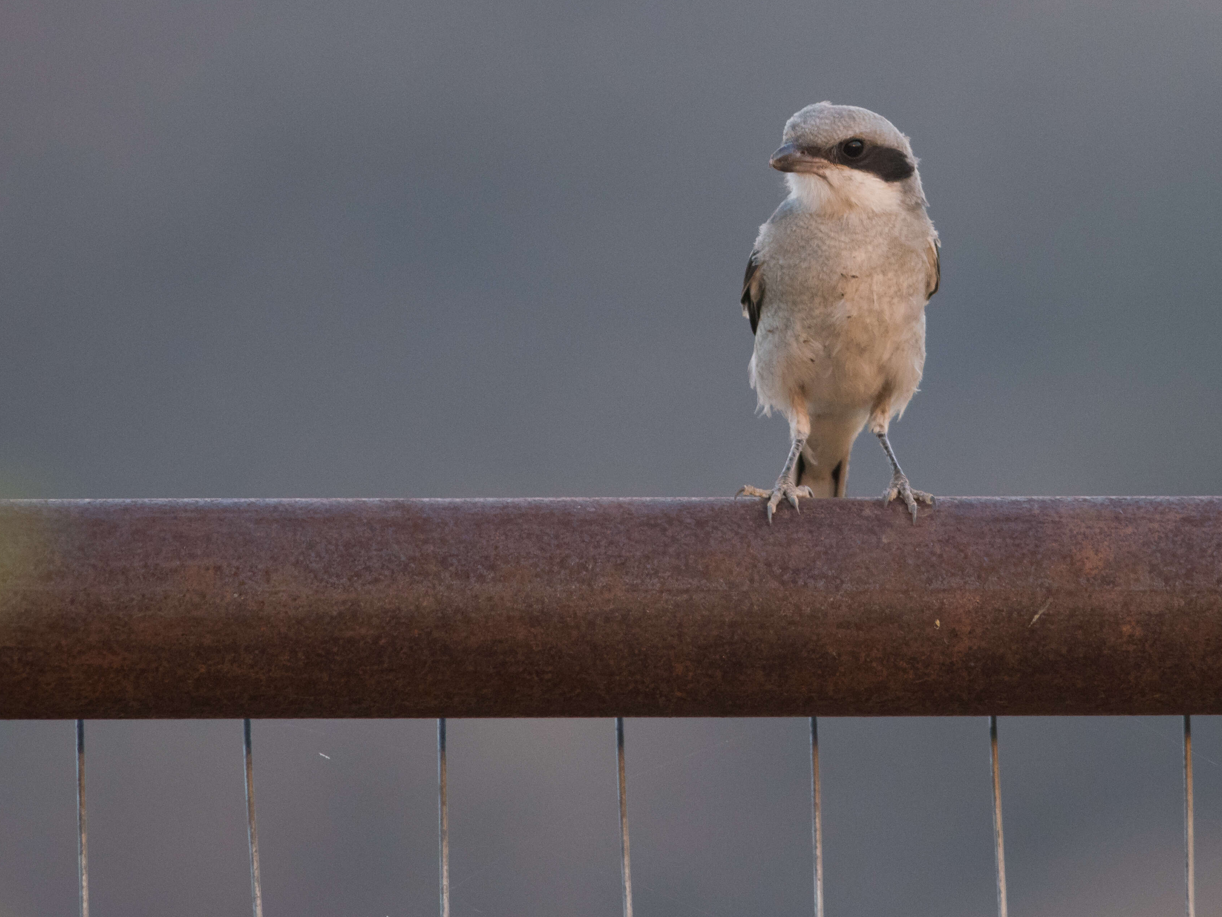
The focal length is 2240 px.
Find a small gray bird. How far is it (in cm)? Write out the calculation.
Location: (841, 297)
Edge pixels: (827, 496), (852, 106)
Span in pixels = √((852 - 827)² + (496 - 106)²) = 391 px
Physical span ≈ 14.0 cm
Distance = focal length · physical span / span in pixels = 2240 · 14.0 / 391 = 80.2 cm
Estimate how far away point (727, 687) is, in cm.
48.4
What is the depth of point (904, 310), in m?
0.795
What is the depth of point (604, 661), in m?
0.483
